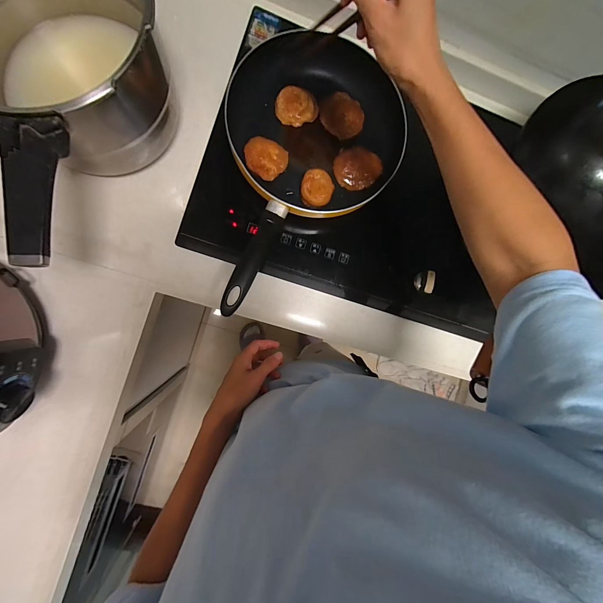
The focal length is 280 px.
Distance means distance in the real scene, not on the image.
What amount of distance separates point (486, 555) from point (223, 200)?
0.50 m

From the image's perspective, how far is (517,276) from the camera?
253 millimetres

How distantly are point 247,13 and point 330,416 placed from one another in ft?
2.14

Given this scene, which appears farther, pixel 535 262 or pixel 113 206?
pixel 113 206

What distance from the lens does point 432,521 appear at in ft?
0.52

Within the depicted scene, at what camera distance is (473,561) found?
0.457 ft

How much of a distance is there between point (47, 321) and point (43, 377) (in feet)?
0.28

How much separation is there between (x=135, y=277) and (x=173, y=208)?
12.6cm

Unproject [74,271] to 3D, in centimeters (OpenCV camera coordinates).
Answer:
(-35.8, -4.7, 44.5)

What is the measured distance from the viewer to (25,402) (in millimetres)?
355

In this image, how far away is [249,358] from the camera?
0.43m

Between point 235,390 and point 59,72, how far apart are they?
1.690ft

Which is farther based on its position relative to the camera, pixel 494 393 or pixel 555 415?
pixel 494 393

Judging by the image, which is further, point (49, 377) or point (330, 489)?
point (49, 377)

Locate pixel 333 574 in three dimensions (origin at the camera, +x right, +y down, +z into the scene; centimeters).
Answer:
(1.7, 14.4, 15.0)

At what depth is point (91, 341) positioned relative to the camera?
0.45 meters

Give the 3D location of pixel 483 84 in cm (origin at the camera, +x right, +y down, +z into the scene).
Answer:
(34.7, -41.3, 53.9)

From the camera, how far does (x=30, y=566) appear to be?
426mm

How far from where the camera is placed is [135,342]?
45.0cm

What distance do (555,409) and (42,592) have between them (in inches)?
27.49

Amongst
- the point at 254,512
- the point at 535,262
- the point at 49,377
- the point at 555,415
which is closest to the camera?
the point at 555,415

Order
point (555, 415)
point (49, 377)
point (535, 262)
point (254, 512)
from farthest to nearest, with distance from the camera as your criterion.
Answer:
point (49, 377)
point (535, 262)
point (254, 512)
point (555, 415)

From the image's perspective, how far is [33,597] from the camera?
0.42 meters
